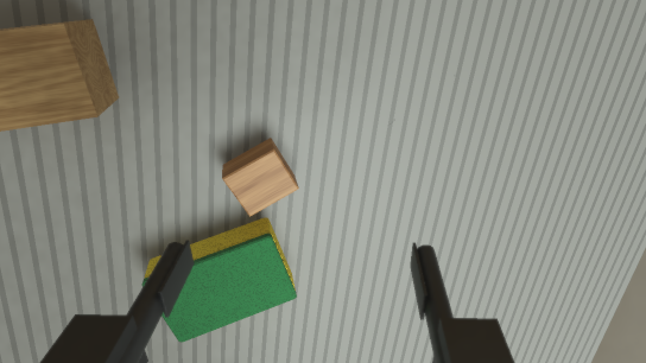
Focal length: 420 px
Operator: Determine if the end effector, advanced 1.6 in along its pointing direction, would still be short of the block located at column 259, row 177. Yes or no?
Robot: yes
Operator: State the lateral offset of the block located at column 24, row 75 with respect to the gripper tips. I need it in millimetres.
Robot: 126 mm to the left
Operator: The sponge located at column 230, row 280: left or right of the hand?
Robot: left
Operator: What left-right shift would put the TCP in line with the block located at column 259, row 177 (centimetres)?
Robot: 3.5 cm to the left
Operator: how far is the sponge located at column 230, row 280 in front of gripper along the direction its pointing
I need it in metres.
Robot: 0.070 m
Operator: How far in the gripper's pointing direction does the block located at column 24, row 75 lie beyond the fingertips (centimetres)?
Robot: 5.1 cm
